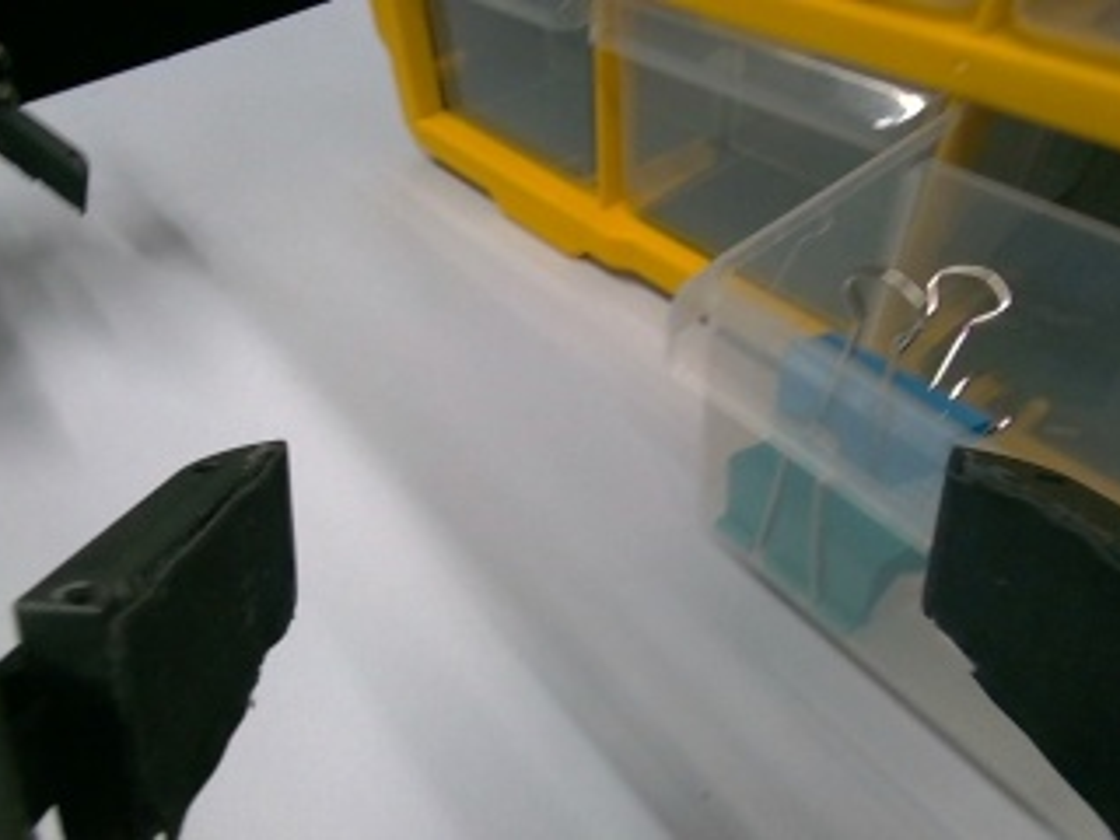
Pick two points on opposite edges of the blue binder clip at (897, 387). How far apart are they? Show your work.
Real size ≈ 8.7 cm
Edges: (782, 586), (969, 266)
Size in pixels = √((969 - 782)² + (586 - 266)²) = 371 px
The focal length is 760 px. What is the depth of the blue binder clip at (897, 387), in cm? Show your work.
Distance from the camera = focal length × real size / size in pixels = 760 × 8.7 / 371 = 17.8 cm
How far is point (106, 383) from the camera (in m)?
0.294
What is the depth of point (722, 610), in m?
0.208
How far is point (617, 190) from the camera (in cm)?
29.2
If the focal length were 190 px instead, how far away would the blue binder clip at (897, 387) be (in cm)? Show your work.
Distance from the camera = focal length × real size / size in pixels = 190 × 8.7 / 371 = 4.5 cm
